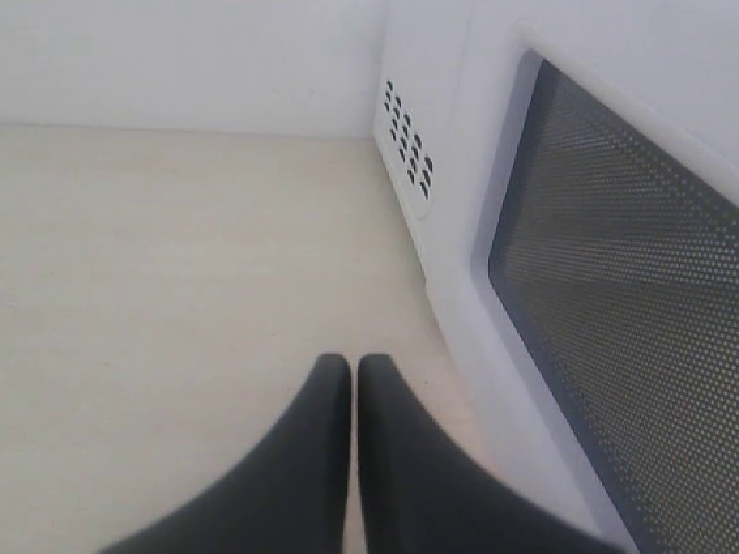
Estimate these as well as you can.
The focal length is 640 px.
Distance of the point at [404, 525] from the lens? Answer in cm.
6.2
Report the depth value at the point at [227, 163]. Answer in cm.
57.9
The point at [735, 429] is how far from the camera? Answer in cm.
18.6
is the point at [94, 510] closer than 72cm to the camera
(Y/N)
Y
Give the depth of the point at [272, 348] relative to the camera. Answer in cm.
38.9
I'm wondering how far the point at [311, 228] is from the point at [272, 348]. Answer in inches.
5.6
